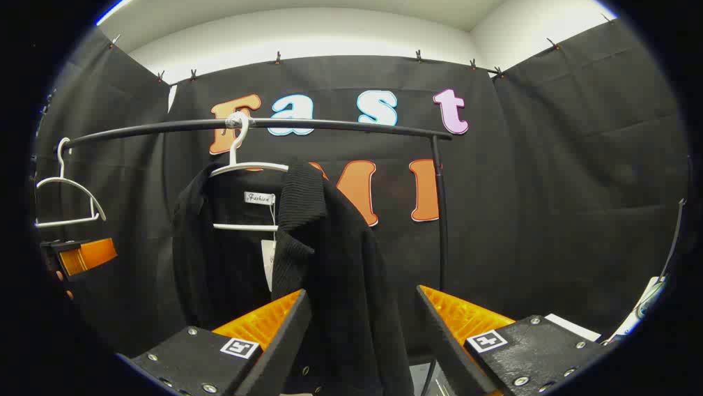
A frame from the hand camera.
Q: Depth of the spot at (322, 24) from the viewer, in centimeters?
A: 117.3 centimeters
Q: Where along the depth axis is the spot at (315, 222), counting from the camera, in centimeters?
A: 22.9 centimeters
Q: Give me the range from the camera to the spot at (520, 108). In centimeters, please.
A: 107.7 centimeters
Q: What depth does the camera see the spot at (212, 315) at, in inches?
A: 11.0 inches
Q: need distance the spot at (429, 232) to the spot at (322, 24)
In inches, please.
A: 70.5 inches
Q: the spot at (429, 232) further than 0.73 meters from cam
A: yes
